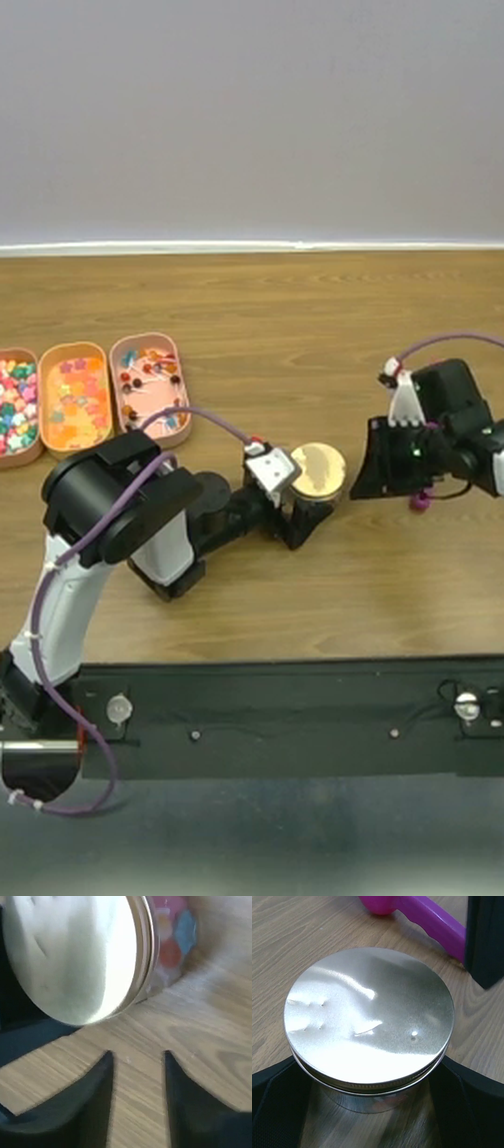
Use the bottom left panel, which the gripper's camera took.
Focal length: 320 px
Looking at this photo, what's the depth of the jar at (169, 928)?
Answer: 6.1 inches
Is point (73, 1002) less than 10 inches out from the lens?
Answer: Yes
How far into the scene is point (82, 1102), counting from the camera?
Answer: 3.5 inches
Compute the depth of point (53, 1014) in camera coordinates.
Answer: 6.5 inches
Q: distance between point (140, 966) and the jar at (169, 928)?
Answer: 1.4 inches
